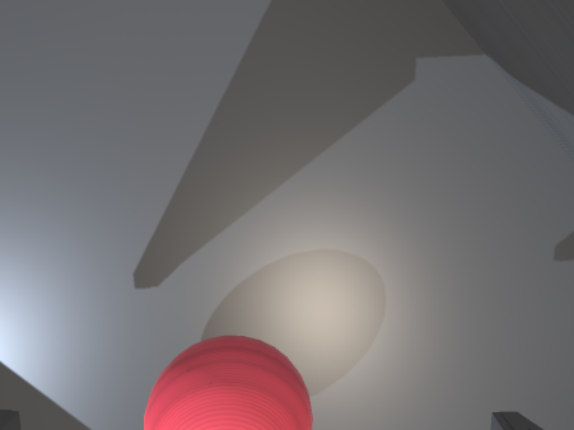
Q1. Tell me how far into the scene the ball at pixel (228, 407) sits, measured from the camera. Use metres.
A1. ~0.116 m

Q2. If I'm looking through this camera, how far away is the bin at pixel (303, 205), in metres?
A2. ~0.144 m

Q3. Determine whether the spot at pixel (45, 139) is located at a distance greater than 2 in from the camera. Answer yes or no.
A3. yes

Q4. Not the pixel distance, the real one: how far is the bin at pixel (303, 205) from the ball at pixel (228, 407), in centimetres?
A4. ~5.6 cm

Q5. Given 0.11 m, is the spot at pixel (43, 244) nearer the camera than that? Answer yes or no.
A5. no

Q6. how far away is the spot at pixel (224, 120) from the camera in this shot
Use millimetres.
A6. ~138 mm

